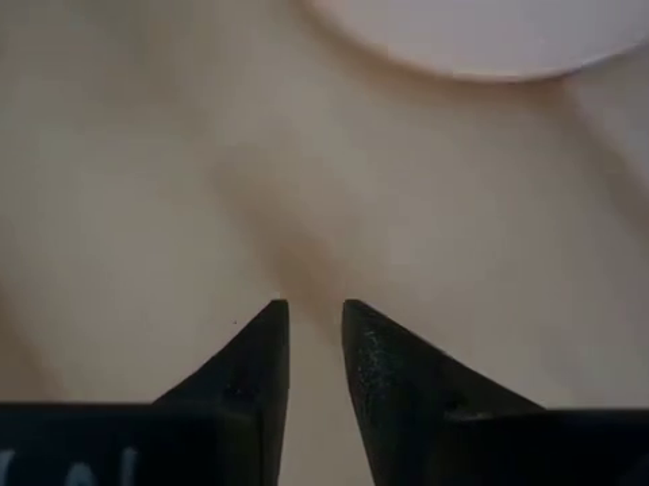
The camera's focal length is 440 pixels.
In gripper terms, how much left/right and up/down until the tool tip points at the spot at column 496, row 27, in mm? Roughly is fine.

78 to the right, 80 up

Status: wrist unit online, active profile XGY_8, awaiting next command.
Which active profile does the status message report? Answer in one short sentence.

The active profile is XGY_8.

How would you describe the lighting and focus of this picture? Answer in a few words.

Dim and blurry

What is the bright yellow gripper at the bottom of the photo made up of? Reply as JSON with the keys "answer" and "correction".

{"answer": "two jaws", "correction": "The gripper is black, not bright yellow."}

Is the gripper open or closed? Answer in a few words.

Slightly open

